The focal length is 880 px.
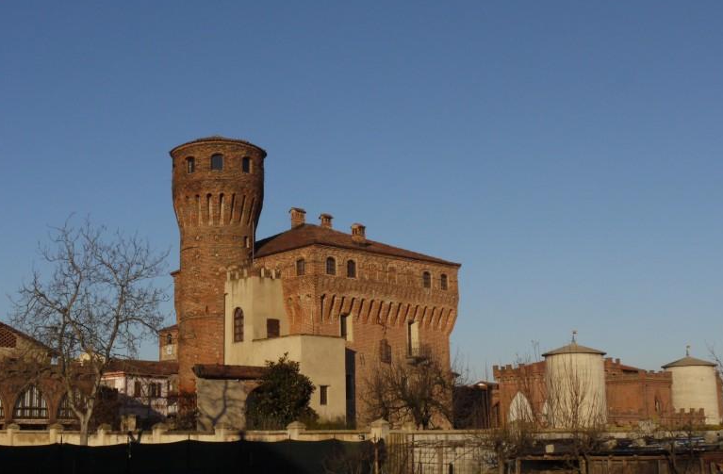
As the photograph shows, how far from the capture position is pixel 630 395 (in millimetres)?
51035

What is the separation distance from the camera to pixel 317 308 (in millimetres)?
42940

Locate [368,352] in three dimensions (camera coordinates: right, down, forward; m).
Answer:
(0.34, 5.95, 44.95)

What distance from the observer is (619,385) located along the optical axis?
51.6 m

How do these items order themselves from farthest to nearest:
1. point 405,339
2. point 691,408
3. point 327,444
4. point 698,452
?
point 405,339, point 691,408, point 327,444, point 698,452

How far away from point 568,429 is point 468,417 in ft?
79.1

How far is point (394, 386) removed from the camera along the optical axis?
41.4 meters

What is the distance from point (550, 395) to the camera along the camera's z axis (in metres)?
31.9

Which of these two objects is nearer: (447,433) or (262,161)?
(447,433)

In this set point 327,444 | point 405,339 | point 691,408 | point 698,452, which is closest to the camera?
point 698,452

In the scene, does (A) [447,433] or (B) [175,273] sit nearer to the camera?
(A) [447,433]

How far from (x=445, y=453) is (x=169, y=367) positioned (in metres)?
25.7

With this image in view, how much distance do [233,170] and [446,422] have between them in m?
17.3

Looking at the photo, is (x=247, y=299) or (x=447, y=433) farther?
(x=247, y=299)

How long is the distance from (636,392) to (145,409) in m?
27.9

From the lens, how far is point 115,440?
30419 mm

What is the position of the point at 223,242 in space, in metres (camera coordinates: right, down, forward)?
(-6.97, 0.29, 44.38)

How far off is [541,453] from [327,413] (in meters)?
17.5

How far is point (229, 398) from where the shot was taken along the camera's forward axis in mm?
38356

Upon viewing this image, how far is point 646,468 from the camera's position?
70.4 ft

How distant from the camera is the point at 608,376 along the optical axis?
2061 inches

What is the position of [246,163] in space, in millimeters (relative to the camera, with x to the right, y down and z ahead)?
(-5891, -3765, 44923)

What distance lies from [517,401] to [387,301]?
41.4 feet
